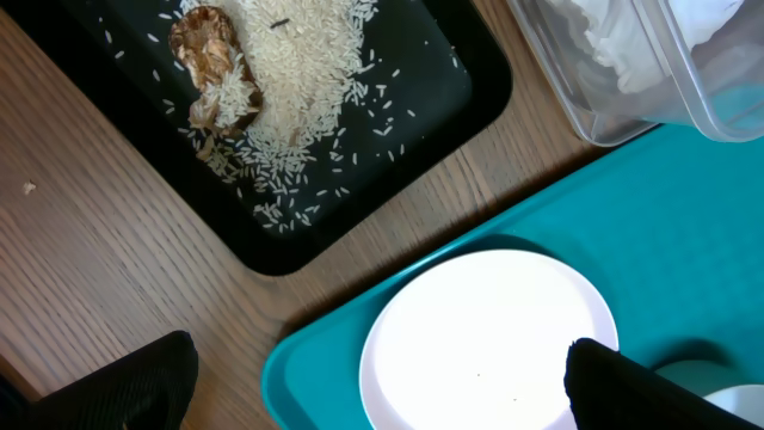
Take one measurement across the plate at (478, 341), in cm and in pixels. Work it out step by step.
Physical span ≈ 18.8 cm
Opposite edges: (365, 339), (617, 339)
Span in the image = 617 - 365 = 252 px
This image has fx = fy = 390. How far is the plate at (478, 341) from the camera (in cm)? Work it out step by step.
Depth = focal length · physical span / span in the image = 390 · 18.8 / 252 = 29.1 cm
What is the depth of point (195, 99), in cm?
23.5
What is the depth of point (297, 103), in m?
0.24
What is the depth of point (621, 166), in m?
0.27
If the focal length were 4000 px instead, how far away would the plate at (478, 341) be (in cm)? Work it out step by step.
Depth = focal length · physical span / span in the image = 4000 · 18.8 / 252 = 298.4 cm
